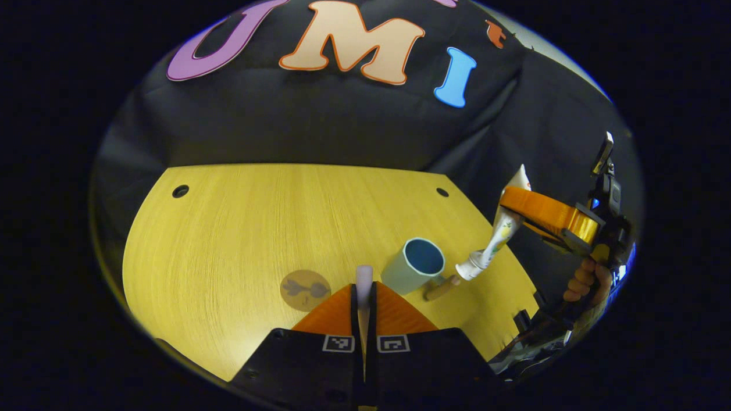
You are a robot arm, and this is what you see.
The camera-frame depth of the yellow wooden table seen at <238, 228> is 296 millimeters.
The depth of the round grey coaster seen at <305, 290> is 253 millimeters.
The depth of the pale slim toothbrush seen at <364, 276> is 132 millimeters.
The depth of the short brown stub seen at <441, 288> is 261 millimeters.
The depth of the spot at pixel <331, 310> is 97 millimeters.
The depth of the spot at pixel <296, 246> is 315 millimeters.
